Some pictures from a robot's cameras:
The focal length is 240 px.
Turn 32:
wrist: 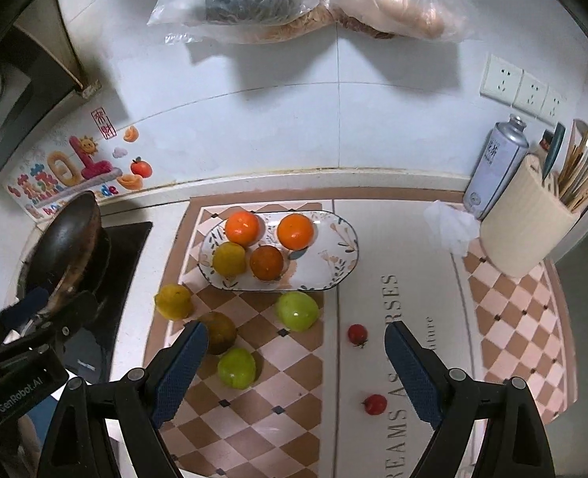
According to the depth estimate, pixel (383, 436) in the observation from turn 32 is 24.0 centimetres from the camera.
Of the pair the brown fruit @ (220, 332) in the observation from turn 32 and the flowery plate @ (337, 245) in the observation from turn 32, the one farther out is the flowery plate.
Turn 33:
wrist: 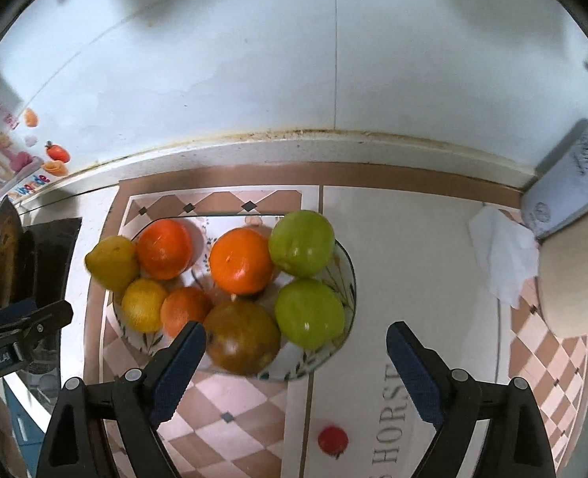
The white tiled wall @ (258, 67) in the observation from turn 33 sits 18.2 centimetres from the camera.
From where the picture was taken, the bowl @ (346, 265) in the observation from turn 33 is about 21.9 centimetres away.
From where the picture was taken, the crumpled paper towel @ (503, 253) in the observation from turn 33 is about 21.9 centimetres away.
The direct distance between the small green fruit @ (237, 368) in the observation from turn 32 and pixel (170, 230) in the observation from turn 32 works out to 35.6 centimetres.
